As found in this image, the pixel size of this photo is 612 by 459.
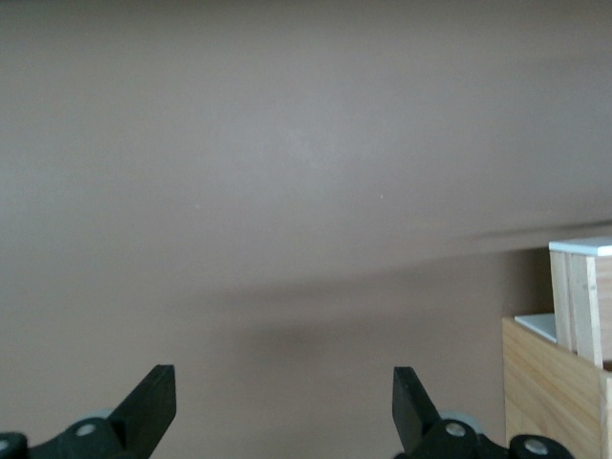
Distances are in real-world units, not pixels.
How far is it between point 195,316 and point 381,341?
0.29 m

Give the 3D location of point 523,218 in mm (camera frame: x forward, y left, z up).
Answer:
(561, -327, 23)

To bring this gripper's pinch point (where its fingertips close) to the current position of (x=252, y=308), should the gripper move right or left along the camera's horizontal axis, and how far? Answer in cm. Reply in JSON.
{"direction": "left", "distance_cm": 7.6}

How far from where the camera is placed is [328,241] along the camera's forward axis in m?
0.56

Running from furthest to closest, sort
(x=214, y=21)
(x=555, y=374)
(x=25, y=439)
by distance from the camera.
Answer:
1. (x=214, y=21)
2. (x=555, y=374)
3. (x=25, y=439)

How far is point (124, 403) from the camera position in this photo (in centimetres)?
12.0

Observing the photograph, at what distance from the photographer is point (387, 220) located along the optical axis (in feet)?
1.84

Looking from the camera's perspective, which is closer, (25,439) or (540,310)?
(25,439)

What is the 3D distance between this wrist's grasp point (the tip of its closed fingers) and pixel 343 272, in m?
0.41

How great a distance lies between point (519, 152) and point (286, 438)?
57.1 centimetres

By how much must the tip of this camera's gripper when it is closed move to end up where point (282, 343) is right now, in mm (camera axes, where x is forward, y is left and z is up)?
(411, 31, -109)

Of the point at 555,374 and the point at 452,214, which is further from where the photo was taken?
the point at 452,214

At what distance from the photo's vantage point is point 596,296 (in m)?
0.41

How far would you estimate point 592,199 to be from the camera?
0.56m

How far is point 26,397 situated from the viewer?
580 mm

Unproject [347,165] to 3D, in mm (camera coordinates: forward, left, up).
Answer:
(554, -58, 101)

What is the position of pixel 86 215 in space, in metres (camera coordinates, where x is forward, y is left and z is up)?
(0.560, 0.338, 0.027)

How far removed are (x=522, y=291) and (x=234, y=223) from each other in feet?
1.50

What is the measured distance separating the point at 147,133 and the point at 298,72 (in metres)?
0.24

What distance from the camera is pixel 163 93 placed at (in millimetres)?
546

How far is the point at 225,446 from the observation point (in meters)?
0.59

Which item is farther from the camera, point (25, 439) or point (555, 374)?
point (555, 374)

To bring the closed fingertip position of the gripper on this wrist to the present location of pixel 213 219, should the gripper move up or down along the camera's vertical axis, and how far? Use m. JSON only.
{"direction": "up", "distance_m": 0.084}

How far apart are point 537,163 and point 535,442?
1.853ft

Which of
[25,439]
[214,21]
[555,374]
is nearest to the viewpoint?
[25,439]

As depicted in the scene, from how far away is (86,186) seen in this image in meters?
0.56

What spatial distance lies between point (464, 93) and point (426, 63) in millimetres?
72
